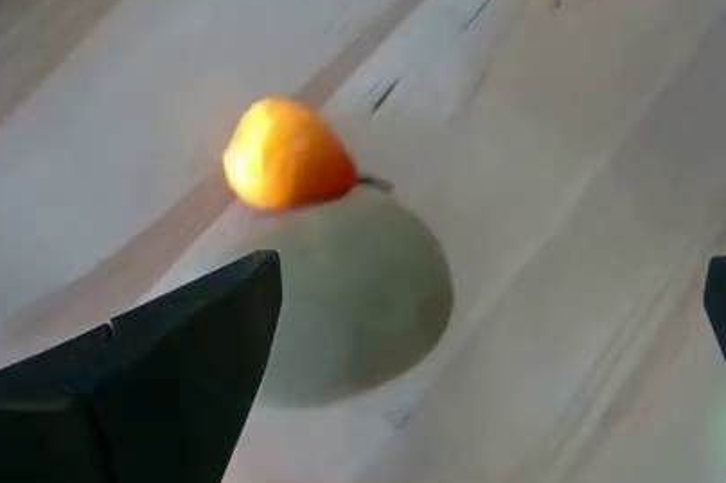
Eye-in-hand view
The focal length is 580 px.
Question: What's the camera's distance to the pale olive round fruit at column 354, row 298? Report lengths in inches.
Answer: 5.5

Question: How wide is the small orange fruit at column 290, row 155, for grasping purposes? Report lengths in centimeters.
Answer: 3.2

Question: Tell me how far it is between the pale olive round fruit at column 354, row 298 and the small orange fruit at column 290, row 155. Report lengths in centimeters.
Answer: 4.2

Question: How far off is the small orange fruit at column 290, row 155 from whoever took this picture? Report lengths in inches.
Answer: 6.0

